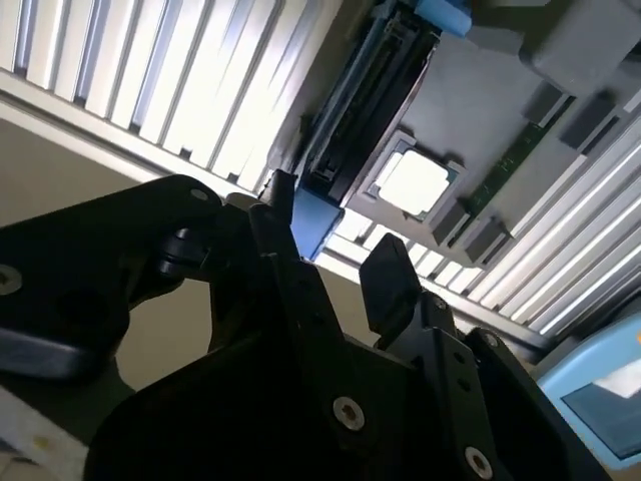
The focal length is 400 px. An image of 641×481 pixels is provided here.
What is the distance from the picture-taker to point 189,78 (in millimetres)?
284

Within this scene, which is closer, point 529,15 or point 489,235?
point 529,15

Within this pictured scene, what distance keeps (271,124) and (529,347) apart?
1.116ft

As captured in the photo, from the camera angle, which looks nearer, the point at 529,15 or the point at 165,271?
the point at 165,271

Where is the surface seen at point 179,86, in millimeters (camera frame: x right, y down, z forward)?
(-101, -111, 288)

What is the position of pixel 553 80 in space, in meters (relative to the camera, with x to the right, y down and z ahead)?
(0.087, -0.058, 0.145)

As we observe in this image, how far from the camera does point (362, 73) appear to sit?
0.135 metres

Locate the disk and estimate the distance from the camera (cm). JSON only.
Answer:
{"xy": [318, 223], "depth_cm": 15.8}

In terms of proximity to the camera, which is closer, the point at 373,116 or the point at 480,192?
the point at 373,116

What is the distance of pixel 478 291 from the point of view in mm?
375

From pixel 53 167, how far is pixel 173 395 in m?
0.334

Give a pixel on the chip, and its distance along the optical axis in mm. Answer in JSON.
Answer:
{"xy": [413, 182], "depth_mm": 302}

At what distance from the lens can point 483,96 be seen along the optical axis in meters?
0.271

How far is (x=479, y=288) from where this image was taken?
1.221 ft

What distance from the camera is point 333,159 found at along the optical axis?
0.147 meters

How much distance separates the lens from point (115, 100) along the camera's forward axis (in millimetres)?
296

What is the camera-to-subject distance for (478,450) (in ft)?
0.226

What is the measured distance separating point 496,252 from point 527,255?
52 mm

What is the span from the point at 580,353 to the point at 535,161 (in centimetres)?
19.1
